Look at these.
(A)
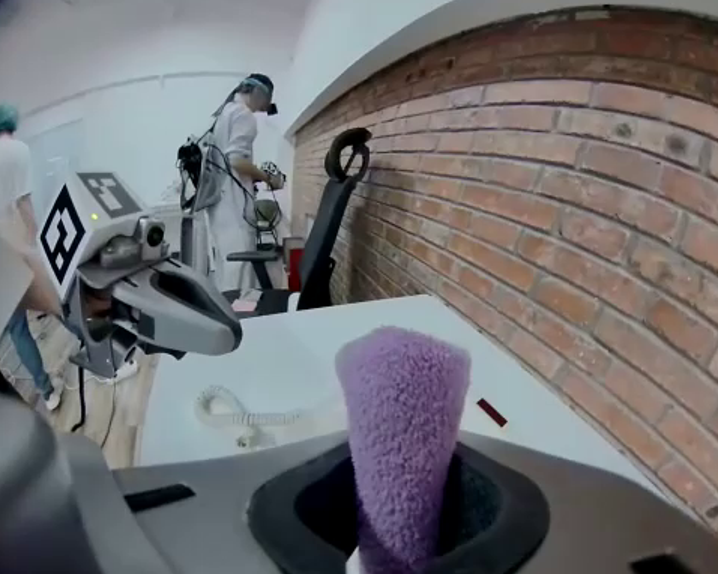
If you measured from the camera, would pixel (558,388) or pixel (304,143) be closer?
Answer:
Pixel (558,388).
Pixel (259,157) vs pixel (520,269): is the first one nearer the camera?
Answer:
No.
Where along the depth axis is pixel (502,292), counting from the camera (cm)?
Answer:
Around 39.8 cm.
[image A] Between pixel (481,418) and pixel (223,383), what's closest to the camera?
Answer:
Pixel (481,418).
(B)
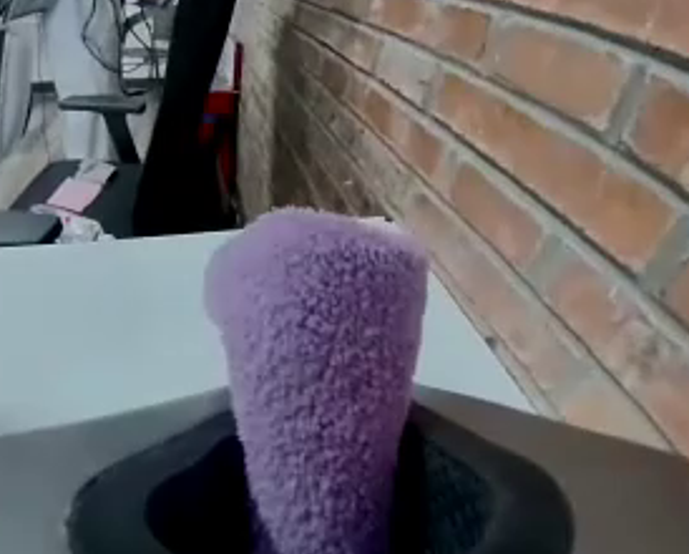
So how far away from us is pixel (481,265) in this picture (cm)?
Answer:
Around 31.6 cm.
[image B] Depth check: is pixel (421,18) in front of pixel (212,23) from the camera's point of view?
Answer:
Yes.
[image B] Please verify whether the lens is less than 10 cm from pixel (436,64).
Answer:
No.
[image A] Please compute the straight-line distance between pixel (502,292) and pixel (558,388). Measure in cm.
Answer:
Around 21.7 cm.
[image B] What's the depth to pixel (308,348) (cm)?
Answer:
Around 6.5 cm.
